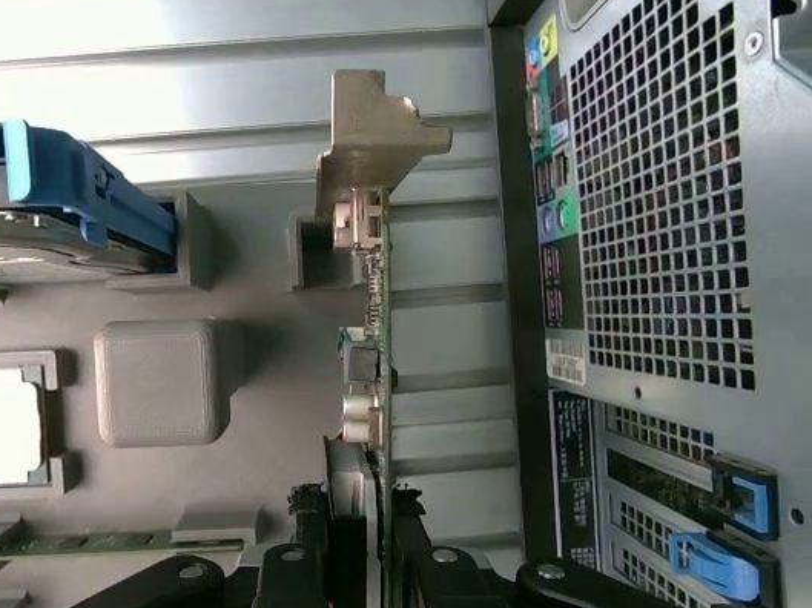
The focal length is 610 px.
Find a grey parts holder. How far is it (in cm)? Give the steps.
Position in the image: (168, 376)
Edges: (166, 320), (170, 445)
Apparent size = sqrt((170 - 166)^2 + (445 - 320)^2) = 125 px
Actual size ≈ 2.8 cm
Depth = focal length * actual size / apparent size = 610 * 2.8 / 125 = 13.7 cm
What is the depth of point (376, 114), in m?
0.121
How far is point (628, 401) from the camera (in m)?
0.202
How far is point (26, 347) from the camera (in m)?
0.274
